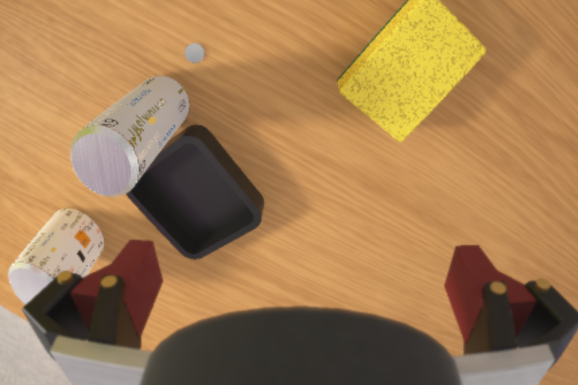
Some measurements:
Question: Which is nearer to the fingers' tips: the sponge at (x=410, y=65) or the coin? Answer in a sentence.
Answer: If you compare the sponge at (x=410, y=65) and the coin, the one nearest the gripper jaws is the sponge.

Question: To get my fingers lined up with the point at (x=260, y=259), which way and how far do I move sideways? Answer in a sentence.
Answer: The side offset from the fingertips to the point at (x=260, y=259) works out to 5.0cm left.

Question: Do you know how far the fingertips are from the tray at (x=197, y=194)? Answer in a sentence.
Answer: Distance from the claw tips to the tray is estimated at 30.0cm.

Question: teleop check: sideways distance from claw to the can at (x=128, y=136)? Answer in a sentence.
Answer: The left/right displacement of the can at (x=128, y=136) relative to the tool tip is 11.3cm left.

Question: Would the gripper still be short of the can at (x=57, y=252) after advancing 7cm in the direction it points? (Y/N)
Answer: Y

